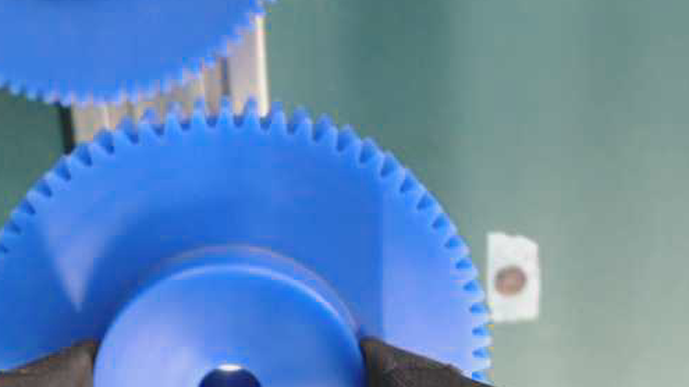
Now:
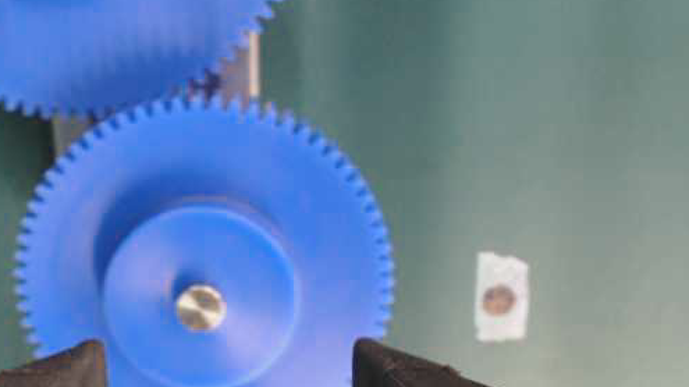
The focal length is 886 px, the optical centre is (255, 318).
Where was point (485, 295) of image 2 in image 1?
[496, 276]
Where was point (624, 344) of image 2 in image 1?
[636, 320]
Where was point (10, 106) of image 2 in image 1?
[31, 95]
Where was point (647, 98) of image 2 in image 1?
[648, 75]
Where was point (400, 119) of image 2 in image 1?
[406, 103]
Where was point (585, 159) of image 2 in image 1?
[589, 137]
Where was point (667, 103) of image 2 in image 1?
[667, 80]
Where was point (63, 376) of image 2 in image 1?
on the gripper
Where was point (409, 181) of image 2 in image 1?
[418, 164]
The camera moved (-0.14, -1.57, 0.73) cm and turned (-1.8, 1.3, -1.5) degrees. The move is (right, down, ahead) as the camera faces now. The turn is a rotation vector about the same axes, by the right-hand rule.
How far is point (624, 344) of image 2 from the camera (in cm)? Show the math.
Same point in image 1: (636, 320)
Lens distortion: small
With the camera's turn undone = (636, 320) rotated by (1.8, -1.3, 1.5) degrees = (613, 302)
Parallax in y = 302 - 344 = -42 px
Pixels from centre = 302 - 318 = -16 px
Depth = (focal length * move down - pixels from centre * move ahead) / parallax = (886 * (-1.57) - (-16) * 0.73) / (-42) = (-1391.02 - (-11.68)) / (-42) = -1379.34 / (-42) = 32.8 cm
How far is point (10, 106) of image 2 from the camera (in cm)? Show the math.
Same point in image 1: (31, 95)
Lens distortion: small
With the camera's turn undone = (31, 95) rotated by (1.8, -1.3, 1.5) degrees = (14, 58)
Parallax in y = 58 - 106 = -48 px
Pixels from centre = 58 - 318 = -260 px
Depth = (focal length * move down - pixels from centre * move ahead) / parallax = (886 * (-1.57) - (-260) * 0.73) / (-48) = (-1391.02 - (-189.8)) / (-48) = -1201.22 / (-48) = 25.0 cm
